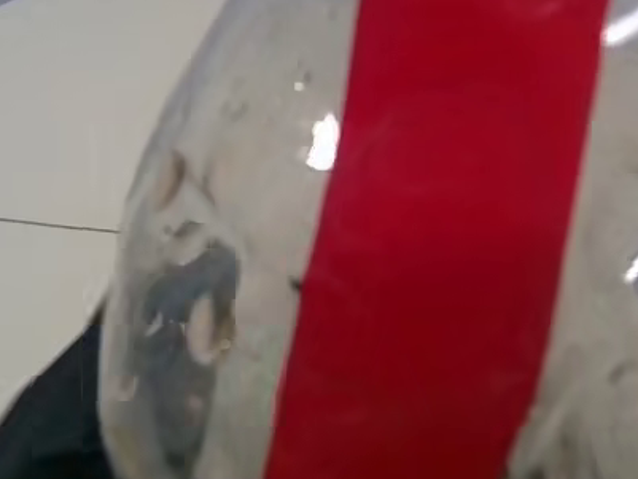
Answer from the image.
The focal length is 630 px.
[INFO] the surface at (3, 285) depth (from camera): 211 mm.
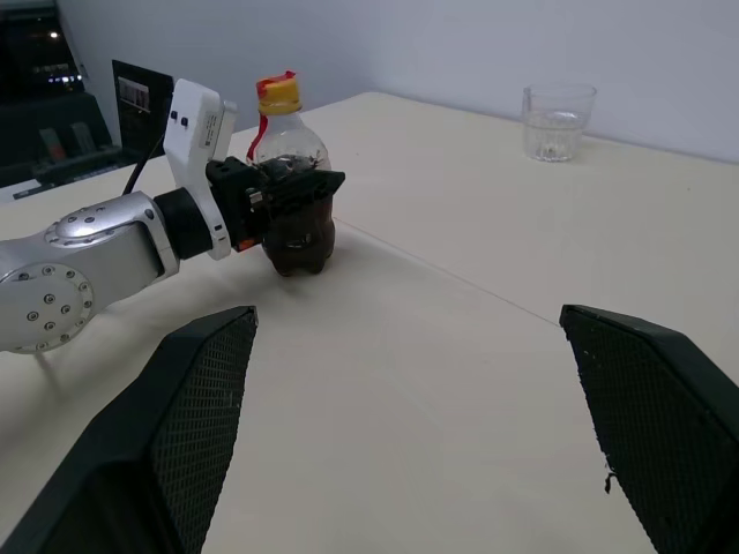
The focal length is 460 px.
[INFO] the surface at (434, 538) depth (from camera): 210 mm.
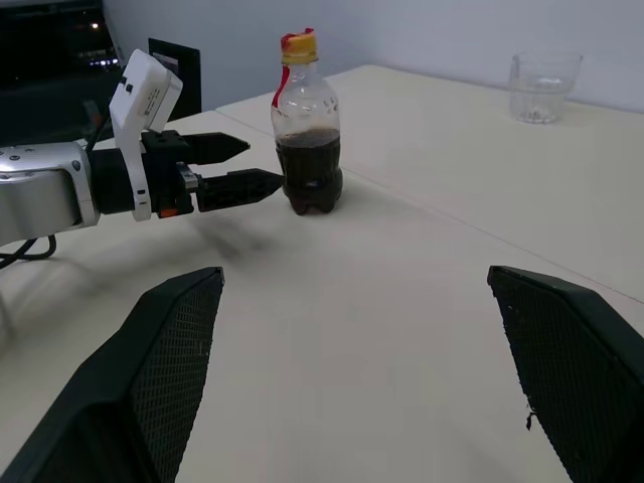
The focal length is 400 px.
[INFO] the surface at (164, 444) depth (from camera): 67 mm.
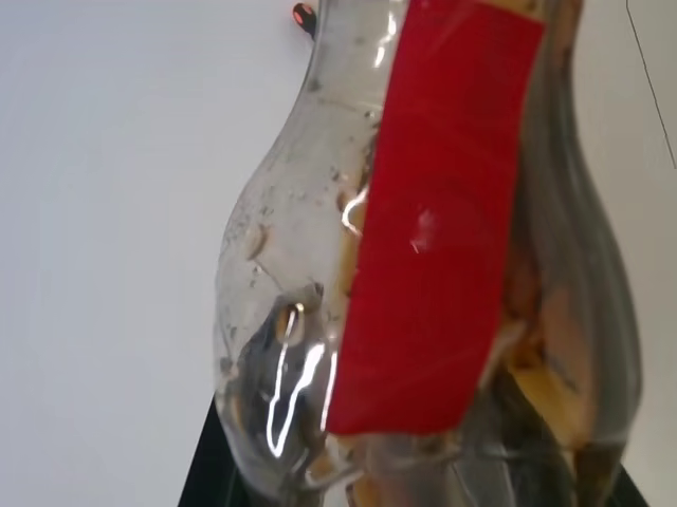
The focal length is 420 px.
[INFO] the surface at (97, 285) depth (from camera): 337 mm.
